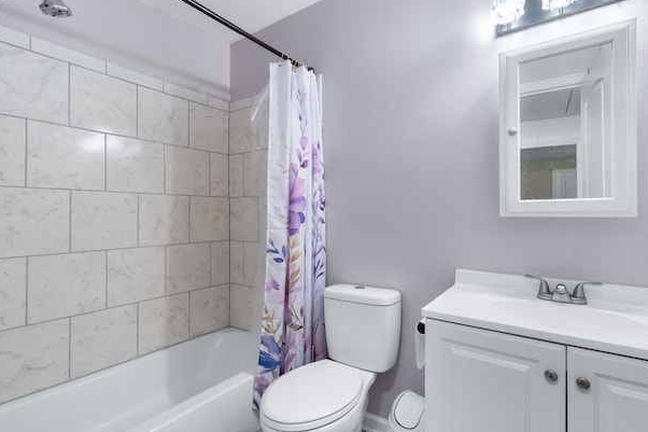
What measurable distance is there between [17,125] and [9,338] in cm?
95

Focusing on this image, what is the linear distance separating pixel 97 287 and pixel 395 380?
164 cm

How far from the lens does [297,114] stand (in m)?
1.76

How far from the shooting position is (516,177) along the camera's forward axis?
4.45 ft

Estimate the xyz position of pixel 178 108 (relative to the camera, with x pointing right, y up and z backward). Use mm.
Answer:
(-931, 687, -2117)

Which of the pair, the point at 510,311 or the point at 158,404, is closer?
the point at 510,311

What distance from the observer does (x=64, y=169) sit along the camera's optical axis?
1.62 m

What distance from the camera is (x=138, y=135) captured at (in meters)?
1.90

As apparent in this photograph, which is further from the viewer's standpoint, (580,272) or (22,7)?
(22,7)

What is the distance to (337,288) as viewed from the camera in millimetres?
1769

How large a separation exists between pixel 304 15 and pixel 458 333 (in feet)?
6.49

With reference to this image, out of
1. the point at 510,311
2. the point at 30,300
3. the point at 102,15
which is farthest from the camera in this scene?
the point at 102,15

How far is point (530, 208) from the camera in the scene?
4.33 feet

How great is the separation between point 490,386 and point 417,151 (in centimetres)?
105

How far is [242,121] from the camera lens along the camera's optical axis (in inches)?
93.8

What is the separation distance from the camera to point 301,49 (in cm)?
208

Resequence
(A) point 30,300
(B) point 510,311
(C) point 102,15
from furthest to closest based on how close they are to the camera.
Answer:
(C) point 102,15, (A) point 30,300, (B) point 510,311

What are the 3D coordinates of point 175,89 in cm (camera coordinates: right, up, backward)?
(-94, 80, -211)

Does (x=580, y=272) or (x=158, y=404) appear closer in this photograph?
(x=580, y=272)

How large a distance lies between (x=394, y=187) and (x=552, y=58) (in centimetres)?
82

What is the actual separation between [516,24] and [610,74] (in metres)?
0.42

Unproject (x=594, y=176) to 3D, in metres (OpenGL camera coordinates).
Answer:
(1.00, 0.15, -1.22)

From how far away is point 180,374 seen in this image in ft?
6.69
